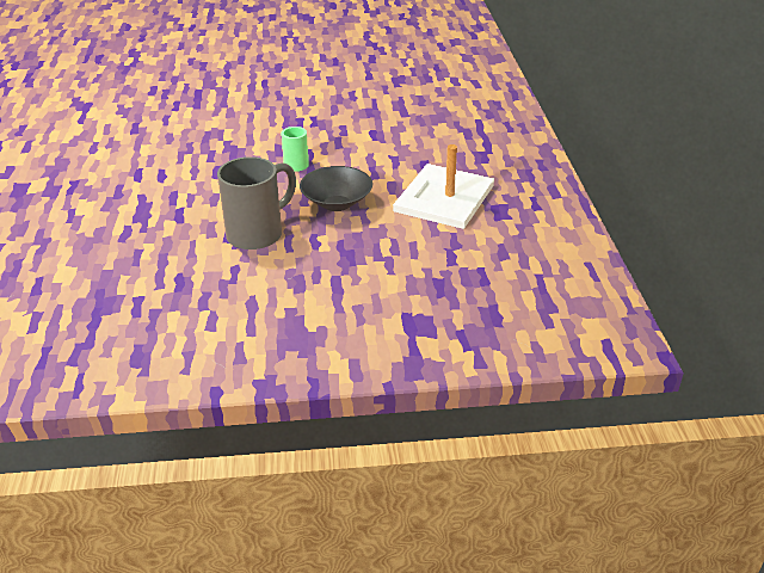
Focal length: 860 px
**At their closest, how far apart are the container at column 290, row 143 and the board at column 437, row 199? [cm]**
Roughly 15.2 centimeters.

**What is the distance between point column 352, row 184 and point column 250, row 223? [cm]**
Roughly 17.0 centimeters.

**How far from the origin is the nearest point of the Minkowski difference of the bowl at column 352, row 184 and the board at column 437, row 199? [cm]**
Roughly 3.4 centimeters.

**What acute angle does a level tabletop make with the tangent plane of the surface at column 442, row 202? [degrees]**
Roughly 1°.

